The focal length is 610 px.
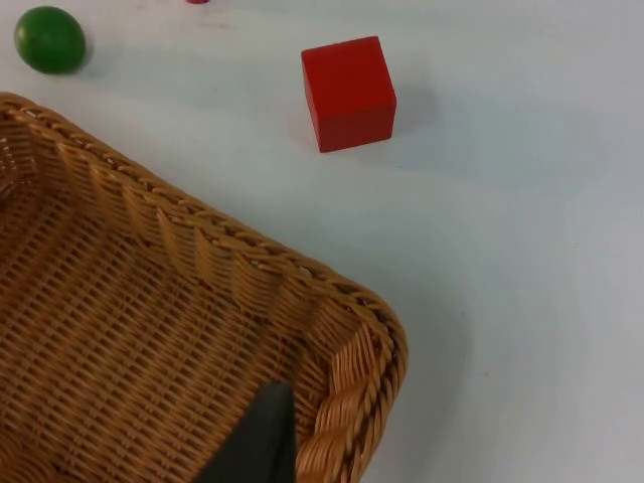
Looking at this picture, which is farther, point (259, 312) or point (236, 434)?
point (259, 312)

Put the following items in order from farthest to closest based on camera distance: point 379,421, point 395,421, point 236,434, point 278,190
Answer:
1. point 278,190
2. point 395,421
3. point 379,421
4. point 236,434

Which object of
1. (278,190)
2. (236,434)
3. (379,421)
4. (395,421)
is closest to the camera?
(236,434)

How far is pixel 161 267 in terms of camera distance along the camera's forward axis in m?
0.376

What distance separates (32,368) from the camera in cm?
35.5

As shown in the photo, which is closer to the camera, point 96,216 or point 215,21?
point 96,216

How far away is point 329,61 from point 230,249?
0.133 metres

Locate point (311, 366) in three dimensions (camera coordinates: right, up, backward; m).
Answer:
(-0.005, -0.062, -0.354)

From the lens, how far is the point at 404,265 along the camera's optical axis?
0.380m

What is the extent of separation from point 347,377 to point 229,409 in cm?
7.2

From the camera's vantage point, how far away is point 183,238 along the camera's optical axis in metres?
0.343

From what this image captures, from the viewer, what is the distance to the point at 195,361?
354mm

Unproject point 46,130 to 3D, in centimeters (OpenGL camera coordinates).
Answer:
(-15.3, 7.2, -34.6)

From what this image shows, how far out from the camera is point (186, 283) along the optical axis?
0.370 metres

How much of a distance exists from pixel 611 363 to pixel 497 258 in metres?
0.088

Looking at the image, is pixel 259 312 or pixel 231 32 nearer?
pixel 259 312

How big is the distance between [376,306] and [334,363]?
0.053 m

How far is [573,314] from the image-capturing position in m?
0.368

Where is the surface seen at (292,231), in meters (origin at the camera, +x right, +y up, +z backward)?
(-0.018, 0.017, -0.389)

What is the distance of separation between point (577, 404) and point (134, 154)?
315 millimetres

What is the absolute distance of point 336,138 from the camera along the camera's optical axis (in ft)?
1.282

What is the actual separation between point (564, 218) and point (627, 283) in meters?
0.053

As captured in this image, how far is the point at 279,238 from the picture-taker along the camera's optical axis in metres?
0.388
